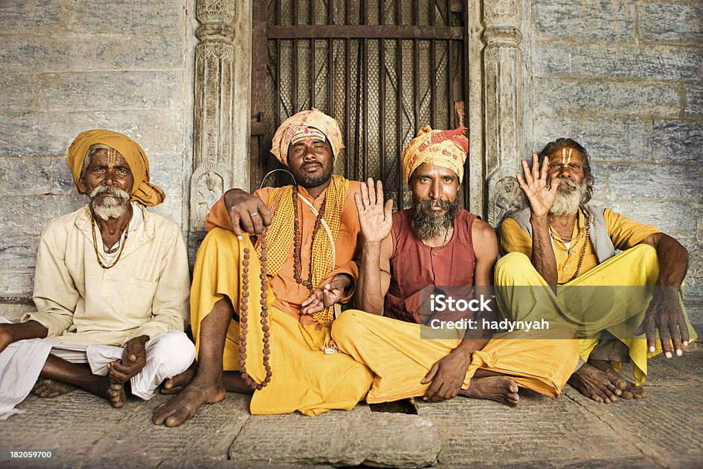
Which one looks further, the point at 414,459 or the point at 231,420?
the point at 231,420

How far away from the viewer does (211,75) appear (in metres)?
4.00

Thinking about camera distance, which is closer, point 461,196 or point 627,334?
point 627,334

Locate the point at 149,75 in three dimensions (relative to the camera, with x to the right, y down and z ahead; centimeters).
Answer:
(-163, -128, 403)

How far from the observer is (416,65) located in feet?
14.2

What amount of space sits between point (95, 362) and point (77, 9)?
298 centimetres

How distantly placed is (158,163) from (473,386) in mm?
2883

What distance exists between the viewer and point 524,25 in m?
4.14

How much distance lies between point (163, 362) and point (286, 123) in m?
1.83

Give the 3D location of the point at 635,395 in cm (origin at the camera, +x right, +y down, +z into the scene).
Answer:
(161, 91, 283)

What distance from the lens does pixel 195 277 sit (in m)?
2.87

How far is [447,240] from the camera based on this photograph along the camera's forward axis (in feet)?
10.7

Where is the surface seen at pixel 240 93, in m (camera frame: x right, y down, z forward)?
(-0.91, -1.15, 4.09)

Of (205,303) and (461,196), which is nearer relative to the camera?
(205,303)

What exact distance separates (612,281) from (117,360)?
2.93m

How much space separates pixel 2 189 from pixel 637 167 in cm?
519

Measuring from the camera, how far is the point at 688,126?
13.6ft

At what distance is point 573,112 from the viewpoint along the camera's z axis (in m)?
4.09

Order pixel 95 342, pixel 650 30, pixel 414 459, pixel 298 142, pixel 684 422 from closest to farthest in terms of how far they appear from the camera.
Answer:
pixel 414 459
pixel 684 422
pixel 95 342
pixel 298 142
pixel 650 30

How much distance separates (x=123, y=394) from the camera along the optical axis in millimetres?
2688

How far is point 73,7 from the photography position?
161 inches

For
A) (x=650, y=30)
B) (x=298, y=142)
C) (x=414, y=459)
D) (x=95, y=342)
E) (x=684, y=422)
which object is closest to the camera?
(x=414, y=459)

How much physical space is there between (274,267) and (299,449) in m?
1.27
